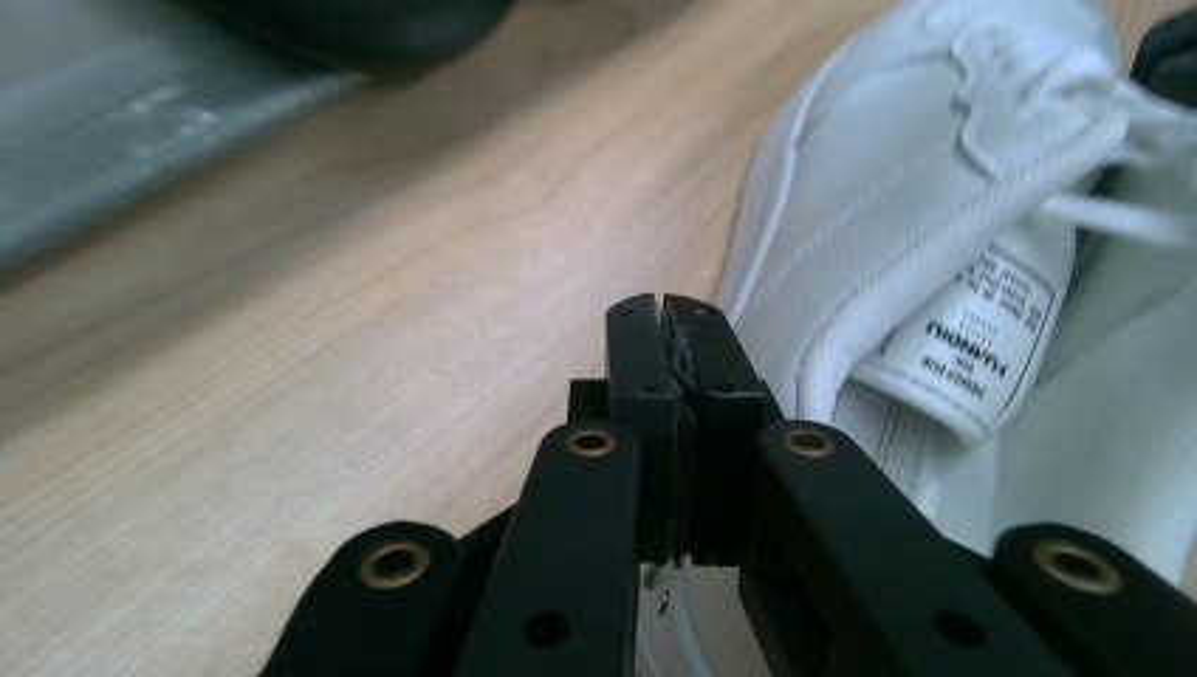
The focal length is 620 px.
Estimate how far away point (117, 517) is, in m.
0.134
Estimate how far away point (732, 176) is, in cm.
21.7
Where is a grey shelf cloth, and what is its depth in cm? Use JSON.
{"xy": [139, 86], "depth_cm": 16.8}
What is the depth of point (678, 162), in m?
0.213
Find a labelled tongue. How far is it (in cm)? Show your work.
Location: (952, 362)
Edges: (946, 285), (1032, 379)
Size in the image = sqrt((1032 - 946)^2 + (379 - 285)^2) = 127 px
Actual size: about 2.8 cm
Distance = focal length * actual size / size in the image = 620 * 2.8 / 127 = 13.7 cm
